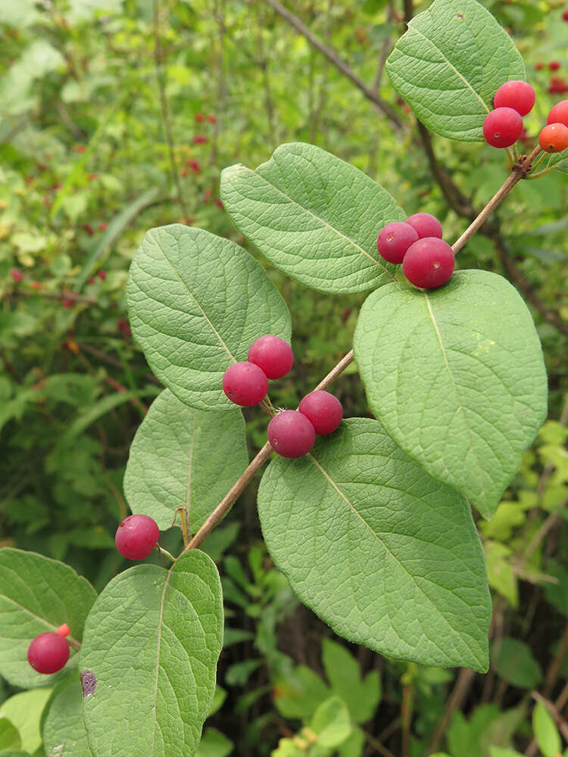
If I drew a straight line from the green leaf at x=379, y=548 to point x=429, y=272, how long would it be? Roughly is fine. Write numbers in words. four centimetres
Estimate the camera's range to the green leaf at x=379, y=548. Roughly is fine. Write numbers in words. twelve centimetres
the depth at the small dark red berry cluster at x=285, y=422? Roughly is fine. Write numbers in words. thirteen centimetres
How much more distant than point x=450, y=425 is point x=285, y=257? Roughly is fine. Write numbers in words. three centimetres
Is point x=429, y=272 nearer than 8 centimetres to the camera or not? no
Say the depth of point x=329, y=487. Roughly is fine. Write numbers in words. thirteen centimetres
